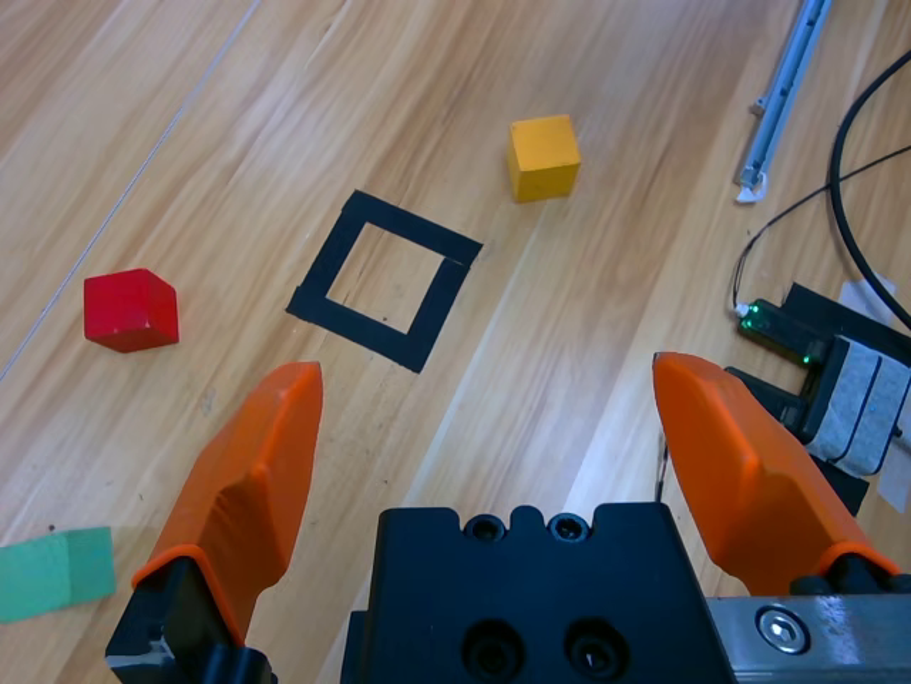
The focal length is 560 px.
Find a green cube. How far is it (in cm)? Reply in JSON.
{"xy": [56, 574], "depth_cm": 30.6}
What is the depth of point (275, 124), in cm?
42.1
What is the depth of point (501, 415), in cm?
36.3
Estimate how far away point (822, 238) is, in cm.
38.8
